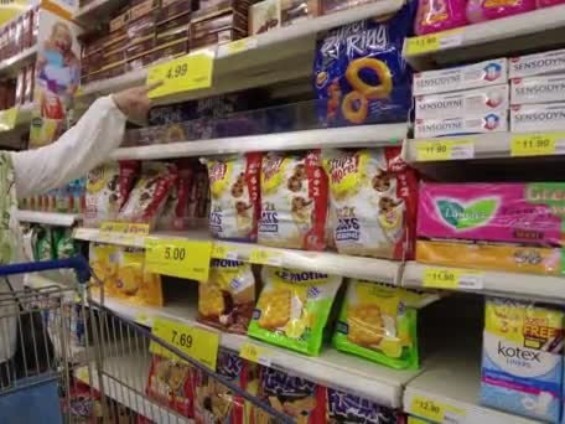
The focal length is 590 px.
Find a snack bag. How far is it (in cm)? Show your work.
Location: (372, 202)
Endpoints: (356, 150), (388, 258)
Apparent size = √((388 − 356)² + (258 − 150)²) = 113 px
True size ≈ 24.4 cm
Depth = focal length × true size / apparent size = 590 × 24.4 / 113 = 127.4 cm
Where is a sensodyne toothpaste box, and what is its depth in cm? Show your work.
Location: (461, 77)
Endpoints: (414, 86), (507, 70)
Apparent size = √((507 − 414)² + (86 − 70)²) = 94 px
True size ≈ 18.2 cm
Depth = focal length × true size / apparent size = 590 × 18.2 / 94 = 114.2 cm
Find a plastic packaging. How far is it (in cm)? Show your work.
Location: (293, 201)
Endpoints: (291, 153), (294, 248)
Apparent size = √((294 − 291)² + (248 − 153)²) = 95 px
True size ≈ 23.0 cm
Depth = focal length × true size / apparent size = 590 × 23.0 / 95 = 142.8 cm
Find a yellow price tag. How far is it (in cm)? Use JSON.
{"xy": [548, 144], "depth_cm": 102.9}
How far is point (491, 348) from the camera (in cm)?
112.1
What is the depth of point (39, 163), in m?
1.600
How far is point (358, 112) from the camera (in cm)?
129.6
